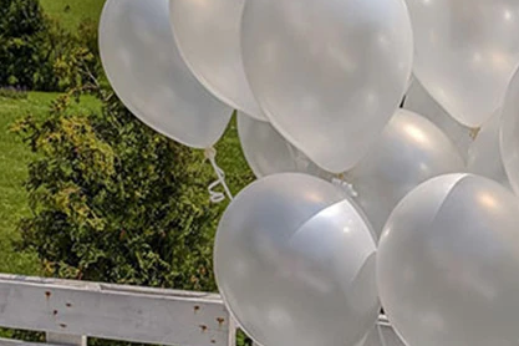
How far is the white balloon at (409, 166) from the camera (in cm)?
226.8
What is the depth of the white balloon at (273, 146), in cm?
281.6
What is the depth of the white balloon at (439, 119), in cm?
266.2
